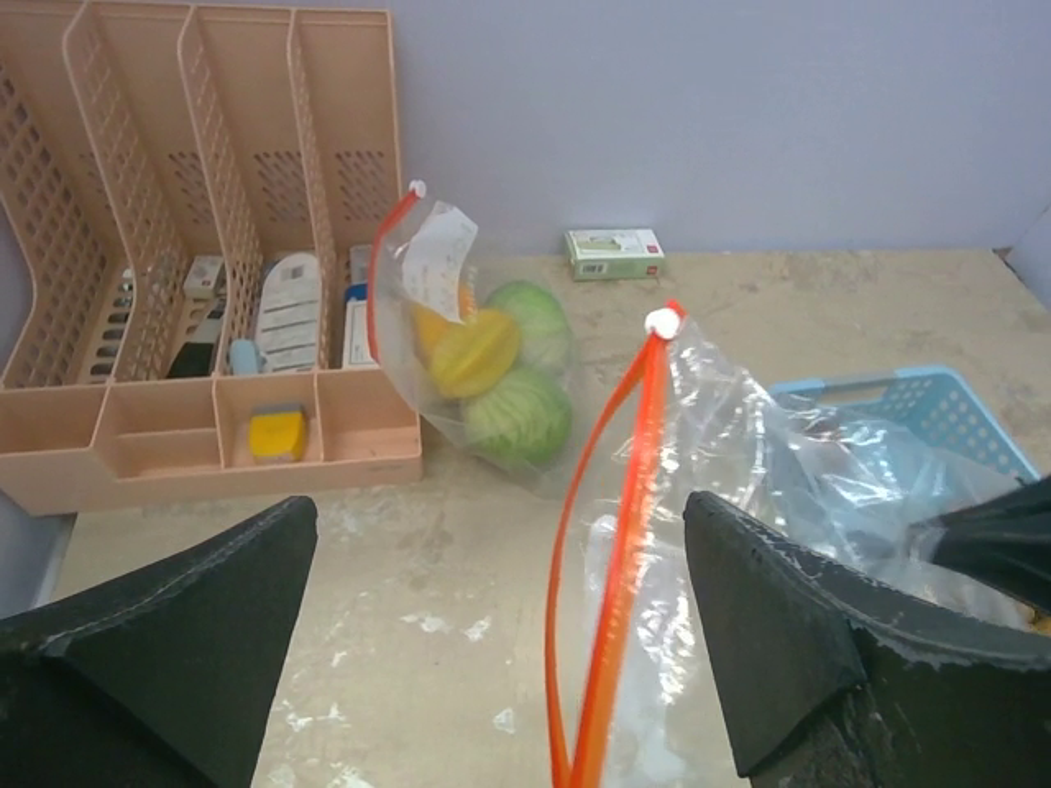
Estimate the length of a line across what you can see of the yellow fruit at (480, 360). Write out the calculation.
Physical size ≈ 5.9 cm
Endpoints: (449, 329), (499, 379)
Size in the image = √((499 − 449)² + (379 − 329)²) = 71 px
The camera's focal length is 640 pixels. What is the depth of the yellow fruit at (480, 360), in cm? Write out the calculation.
Depth = focal length × physical size ÷ size in the image = 640 × 5.9 ÷ 71 = 53.2 cm
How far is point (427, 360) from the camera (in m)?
0.531
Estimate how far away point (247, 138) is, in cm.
62.4
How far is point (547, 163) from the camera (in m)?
0.709
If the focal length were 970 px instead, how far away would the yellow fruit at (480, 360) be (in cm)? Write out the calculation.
Depth = focal length × physical size ÷ size in the image = 970 × 5.9 ÷ 71 = 80.6 cm
